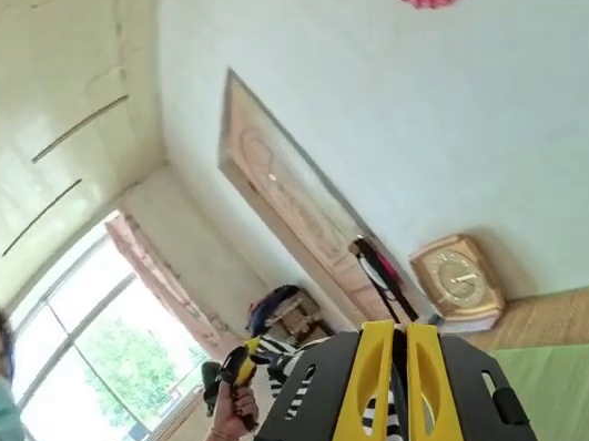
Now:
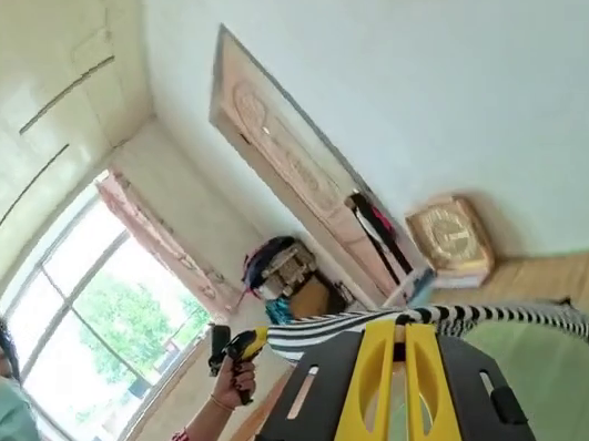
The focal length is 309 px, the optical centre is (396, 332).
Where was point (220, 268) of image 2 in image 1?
[224, 316]
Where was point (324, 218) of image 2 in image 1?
[329, 267]
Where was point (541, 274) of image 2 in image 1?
[556, 312]
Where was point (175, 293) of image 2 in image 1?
[182, 341]
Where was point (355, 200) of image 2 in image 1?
[359, 245]
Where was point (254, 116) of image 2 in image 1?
[261, 163]
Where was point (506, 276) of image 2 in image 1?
[518, 317]
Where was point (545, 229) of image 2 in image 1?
[556, 264]
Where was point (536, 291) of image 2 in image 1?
[552, 330]
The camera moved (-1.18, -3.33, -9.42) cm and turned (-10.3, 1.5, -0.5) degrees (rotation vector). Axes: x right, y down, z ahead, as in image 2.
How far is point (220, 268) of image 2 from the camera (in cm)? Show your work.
In image 1: (224, 316)
Lens distortion: too large to triangulate
Estimated depth ≈ 311.5 cm
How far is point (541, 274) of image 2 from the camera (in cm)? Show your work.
In image 1: (556, 312)
Lens distortion: too large to triangulate
Estimated depth ≈ 115.1 cm
